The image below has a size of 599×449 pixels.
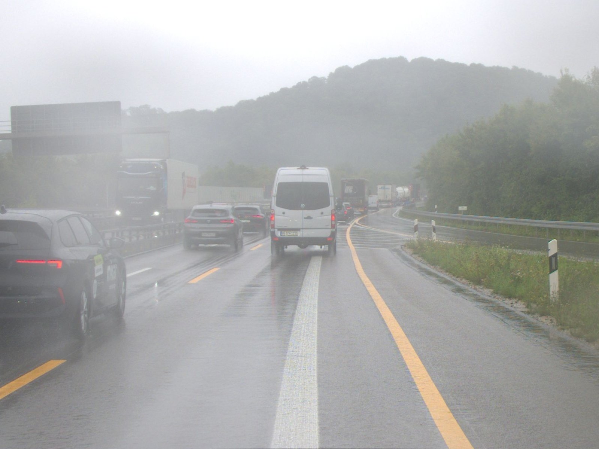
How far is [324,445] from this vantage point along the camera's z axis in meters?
8.12

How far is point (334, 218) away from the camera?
37.3m

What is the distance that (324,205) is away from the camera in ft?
123

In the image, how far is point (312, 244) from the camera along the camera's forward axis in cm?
3788

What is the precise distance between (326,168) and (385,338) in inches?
910

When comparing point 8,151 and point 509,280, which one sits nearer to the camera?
point 8,151

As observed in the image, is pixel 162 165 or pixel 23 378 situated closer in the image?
pixel 23 378

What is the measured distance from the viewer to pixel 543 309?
18.0 m

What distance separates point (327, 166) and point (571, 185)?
36.3 metres

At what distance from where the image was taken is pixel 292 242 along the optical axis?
3743 centimetres

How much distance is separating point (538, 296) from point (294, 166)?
1776 centimetres

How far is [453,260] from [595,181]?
3528 centimetres

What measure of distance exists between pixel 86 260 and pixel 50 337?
2.77ft

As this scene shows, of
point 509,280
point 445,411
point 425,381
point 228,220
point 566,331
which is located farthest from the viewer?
point 228,220

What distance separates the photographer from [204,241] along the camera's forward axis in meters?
42.0

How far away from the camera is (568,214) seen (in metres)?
71.2

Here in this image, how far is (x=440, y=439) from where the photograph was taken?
8405mm

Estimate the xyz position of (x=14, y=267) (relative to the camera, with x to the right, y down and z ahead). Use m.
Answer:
(-2.81, 0.42, 12.70)

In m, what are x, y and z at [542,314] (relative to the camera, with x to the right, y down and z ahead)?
(3.42, 1.26, 18.00)

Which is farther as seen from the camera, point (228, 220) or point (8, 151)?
point (228, 220)

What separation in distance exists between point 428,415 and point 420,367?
255cm

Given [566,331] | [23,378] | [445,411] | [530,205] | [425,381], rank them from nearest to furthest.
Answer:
[445,411] < [425,381] < [23,378] < [566,331] < [530,205]

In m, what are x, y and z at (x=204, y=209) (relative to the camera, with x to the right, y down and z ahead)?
(-3.09, -0.50, 41.94)
